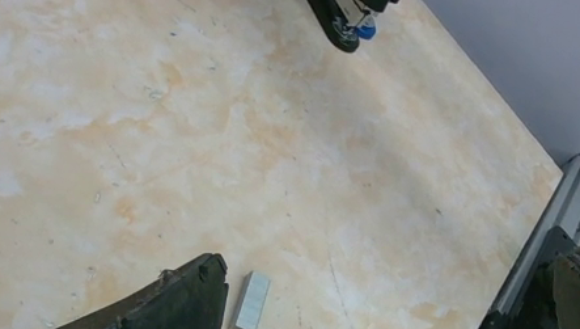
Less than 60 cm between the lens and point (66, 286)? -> yes
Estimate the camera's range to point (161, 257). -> 30.9 cm
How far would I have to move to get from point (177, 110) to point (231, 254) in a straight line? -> 10.1 cm
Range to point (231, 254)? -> 33.4 cm
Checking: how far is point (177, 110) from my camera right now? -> 37.5 cm
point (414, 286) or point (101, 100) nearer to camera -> point (101, 100)
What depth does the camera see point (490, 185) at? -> 54.8 cm
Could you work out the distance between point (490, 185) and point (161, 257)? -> 36.0 cm
